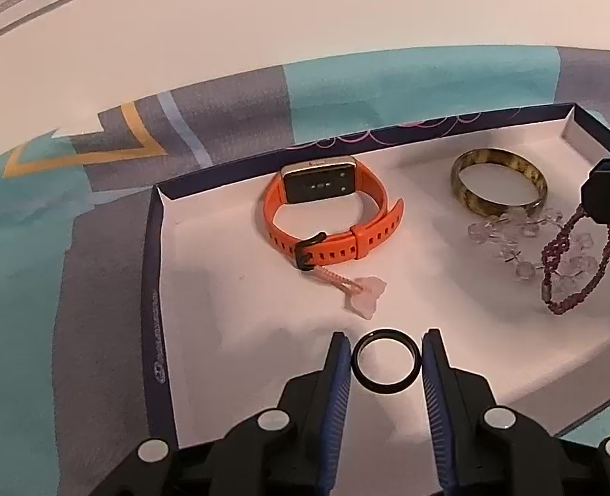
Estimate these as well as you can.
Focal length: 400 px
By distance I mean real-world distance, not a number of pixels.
[request] Based on this photo, what's the distance between point column 44, row 164 and point column 303, row 151?
[reply] 21.1 cm.
[request] Based on this photo, what's the distance between point column 451, row 50 and point column 505, row 117?
[reply] 9.0 cm.
[request] Based on this photo, what's the distance between point column 146, row 52 and point column 376, row 403?
[reply] 26.7 cm.
[request] What's the depth of point column 376, row 403 in this frame?
[reply] 15.0 cm.
[request] Tell me if point column 146, row 52 is nearer to the camera than 60 cm.
[reply] Yep.
[request] Is point column 404, row 339 further away from the camera than point column 505, row 117?
[reply] Nope.
